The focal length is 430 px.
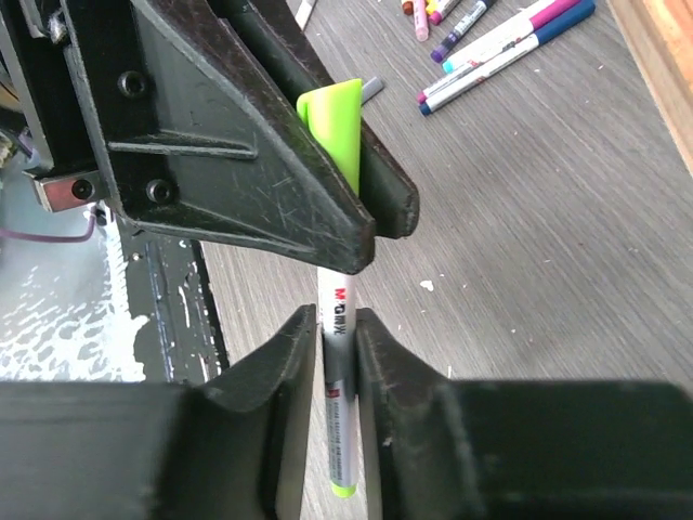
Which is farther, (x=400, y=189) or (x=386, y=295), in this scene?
(x=386, y=295)

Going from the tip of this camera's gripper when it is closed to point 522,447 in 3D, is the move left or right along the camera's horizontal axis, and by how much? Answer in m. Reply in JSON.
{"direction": "right", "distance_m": 0.016}

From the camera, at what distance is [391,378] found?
8.3 cm

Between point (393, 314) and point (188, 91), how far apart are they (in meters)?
0.241

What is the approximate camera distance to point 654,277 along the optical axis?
0.809 ft

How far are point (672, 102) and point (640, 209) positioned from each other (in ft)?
0.207

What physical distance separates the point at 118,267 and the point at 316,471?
349 mm

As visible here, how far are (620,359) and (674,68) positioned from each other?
0.165m

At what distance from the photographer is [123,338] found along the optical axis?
46.2cm

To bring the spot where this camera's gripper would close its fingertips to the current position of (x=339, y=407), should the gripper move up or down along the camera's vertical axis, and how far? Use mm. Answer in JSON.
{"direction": "down", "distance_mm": 24}

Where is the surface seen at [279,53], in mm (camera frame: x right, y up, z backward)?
(-15, 53, -106)

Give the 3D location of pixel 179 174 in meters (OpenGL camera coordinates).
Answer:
(-0.048, 0.027, -0.125)

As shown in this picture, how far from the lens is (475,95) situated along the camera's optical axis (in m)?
0.341

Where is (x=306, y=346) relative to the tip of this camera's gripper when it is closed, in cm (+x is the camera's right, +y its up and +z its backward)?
(-0.6, -0.3, 4.2)

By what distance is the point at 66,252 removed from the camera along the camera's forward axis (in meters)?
0.577

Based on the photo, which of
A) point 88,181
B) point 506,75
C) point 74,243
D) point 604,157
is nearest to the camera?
point 88,181

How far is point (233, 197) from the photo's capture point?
114 mm

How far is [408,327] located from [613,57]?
0.784ft

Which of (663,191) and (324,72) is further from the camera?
(663,191)

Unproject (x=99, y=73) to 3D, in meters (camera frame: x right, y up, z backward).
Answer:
(-0.061, 0.049, -0.107)

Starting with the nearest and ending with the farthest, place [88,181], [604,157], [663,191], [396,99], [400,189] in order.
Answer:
[400,189]
[88,181]
[663,191]
[604,157]
[396,99]

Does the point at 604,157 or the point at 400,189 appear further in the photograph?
the point at 604,157

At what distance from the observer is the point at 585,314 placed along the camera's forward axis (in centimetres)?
25.8

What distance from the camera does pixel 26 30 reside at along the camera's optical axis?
0.109 metres

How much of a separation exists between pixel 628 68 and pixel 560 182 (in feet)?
0.301

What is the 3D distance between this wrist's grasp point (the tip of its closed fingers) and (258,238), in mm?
50

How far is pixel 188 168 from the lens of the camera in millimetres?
120
